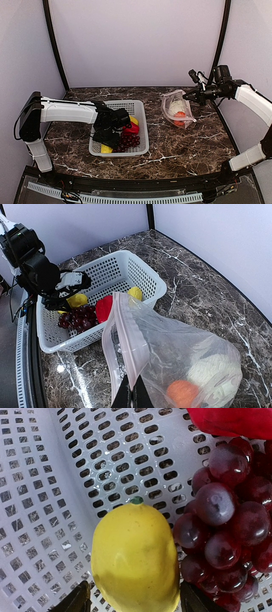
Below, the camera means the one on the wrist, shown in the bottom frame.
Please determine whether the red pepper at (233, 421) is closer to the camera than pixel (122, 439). Yes.
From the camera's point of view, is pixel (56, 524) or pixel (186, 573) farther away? Pixel (56, 524).
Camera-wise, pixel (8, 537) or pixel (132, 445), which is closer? Pixel (8, 537).
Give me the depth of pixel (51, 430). 10.4 centimeters.
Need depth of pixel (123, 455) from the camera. 10.5 centimeters.
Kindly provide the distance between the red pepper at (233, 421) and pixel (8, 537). 13.1 centimeters.
